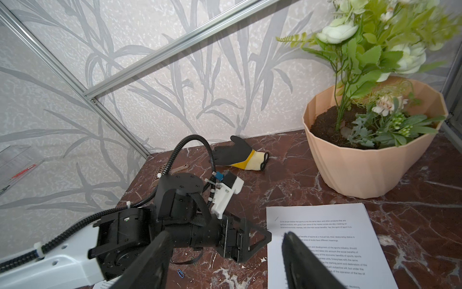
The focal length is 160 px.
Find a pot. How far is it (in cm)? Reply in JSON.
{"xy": [360, 173], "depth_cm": 28.9}
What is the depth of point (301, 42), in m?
0.344
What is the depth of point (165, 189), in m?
0.248
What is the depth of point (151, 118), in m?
0.776
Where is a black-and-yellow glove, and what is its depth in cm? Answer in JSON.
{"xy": [238, 155], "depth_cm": 58.4}
